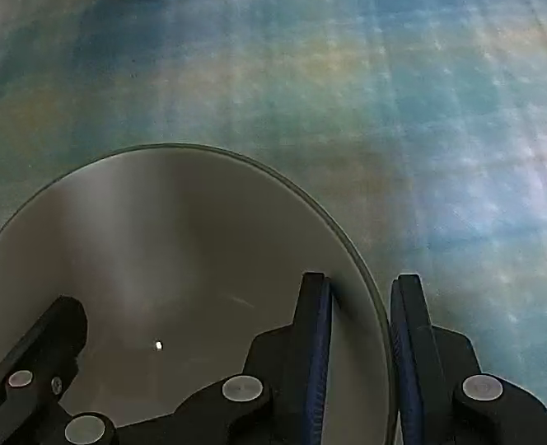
[INFO] depth of the spot at [92, 155]: 25.5 centimetres
[INFO] depth of the spot at [96, 278]: 15.7 centimetres
[INFO] depth of the spot at [309, 228]: 12.0 centimetres
[INFO] depth of the spot at [325, 351]: 9.8 centimetres
[INFO] depth of the spot at [18, 224]: 14.0 centimetres
[INFO] depth of the spot at [390, 204]: 21.9 centimetres
[INFO] the spot at [419, 194] depth estimate: 21.8 centimetres
